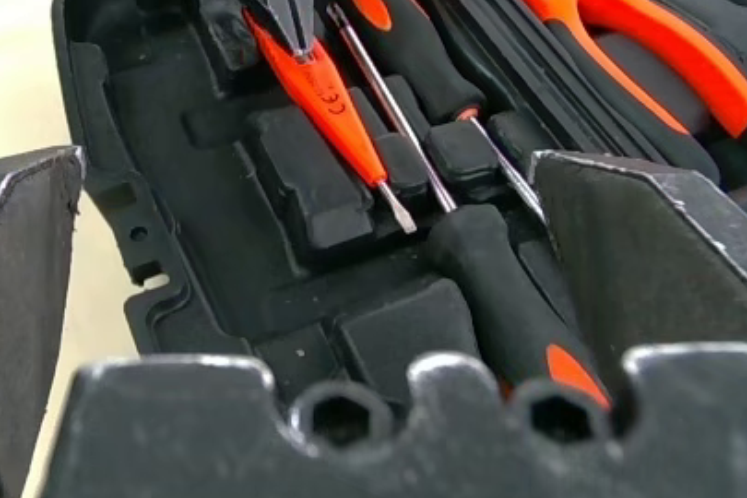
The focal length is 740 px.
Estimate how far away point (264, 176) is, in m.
0.228
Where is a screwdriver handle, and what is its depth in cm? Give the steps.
Position in the image: (524, 342)
Edges: (479, 341), (545, 300)
Size in the image = √((545 - 479)² + (341 - 300)²) = 78 px
Actual size ≈ 2.0 cm
Depth = focal length × actual size / size in the image = 740 × 2.0 / 78 = 19.0 cm
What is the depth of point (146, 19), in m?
0.276
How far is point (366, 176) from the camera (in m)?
0.218
